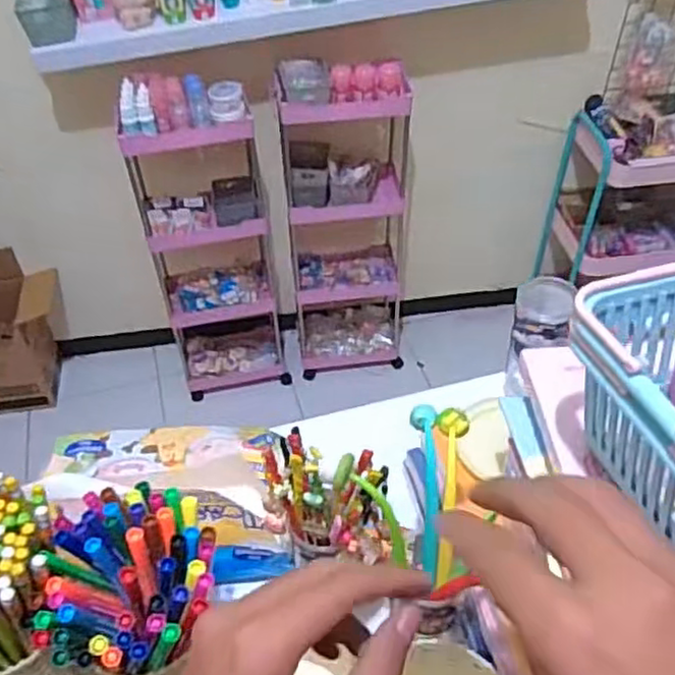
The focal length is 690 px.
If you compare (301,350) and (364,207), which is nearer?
(364,207)

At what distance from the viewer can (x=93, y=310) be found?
214.7 cm

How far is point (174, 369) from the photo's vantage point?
2086mm

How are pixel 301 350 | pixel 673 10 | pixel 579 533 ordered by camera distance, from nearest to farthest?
pixel 579 533 → pixel 673 10 → pixel 301 350

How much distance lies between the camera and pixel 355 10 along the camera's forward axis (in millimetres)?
1484

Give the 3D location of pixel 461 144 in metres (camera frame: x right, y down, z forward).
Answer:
(0.344, -0.536, 1.962)

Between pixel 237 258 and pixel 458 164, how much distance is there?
0.680 metres

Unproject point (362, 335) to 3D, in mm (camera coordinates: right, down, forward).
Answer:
(76, -6, 2110)

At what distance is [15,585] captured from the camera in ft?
1.187

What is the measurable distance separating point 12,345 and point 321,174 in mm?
940

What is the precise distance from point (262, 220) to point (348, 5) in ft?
1.714

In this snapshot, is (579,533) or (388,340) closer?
(579,533)

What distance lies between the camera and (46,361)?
1961mm

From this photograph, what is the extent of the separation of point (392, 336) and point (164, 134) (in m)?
0.924

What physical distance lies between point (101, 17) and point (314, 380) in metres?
1.105

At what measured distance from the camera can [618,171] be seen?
168.2 cm

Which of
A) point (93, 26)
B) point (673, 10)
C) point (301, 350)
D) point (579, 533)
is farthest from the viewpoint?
point (301, 350)

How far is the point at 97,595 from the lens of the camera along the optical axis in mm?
390

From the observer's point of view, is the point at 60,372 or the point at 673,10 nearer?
the point at 673,10

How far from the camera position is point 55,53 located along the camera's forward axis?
4.805ft

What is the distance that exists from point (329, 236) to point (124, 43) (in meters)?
0.784

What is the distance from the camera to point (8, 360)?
6.143 feet

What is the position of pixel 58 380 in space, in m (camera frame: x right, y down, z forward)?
(-0.850, 0.130, 2.087)
